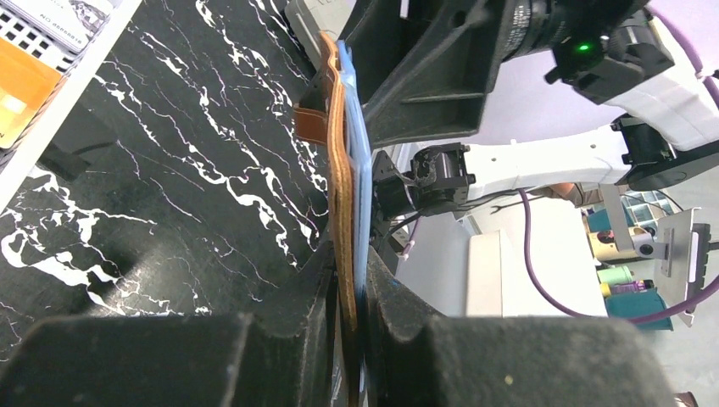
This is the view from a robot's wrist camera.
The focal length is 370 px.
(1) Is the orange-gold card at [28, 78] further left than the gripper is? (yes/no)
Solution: Yes.
